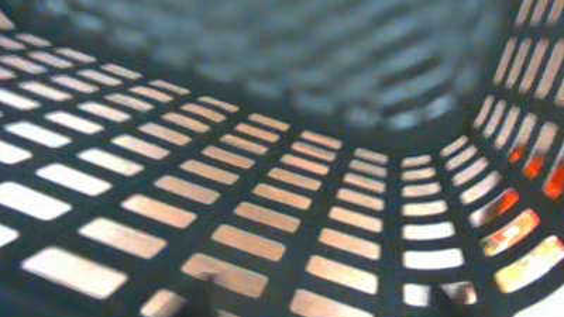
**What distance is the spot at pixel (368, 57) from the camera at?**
about 0.303 metres

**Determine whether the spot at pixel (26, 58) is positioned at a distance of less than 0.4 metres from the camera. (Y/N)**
Y

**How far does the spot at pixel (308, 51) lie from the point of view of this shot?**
about 0.312 metres

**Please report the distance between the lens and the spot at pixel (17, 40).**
about 0.322 metres

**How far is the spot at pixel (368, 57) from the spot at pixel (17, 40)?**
about 0.239 metres

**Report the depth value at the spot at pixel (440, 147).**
about 0.293 metres

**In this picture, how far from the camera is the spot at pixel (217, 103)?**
about 0.322 metres

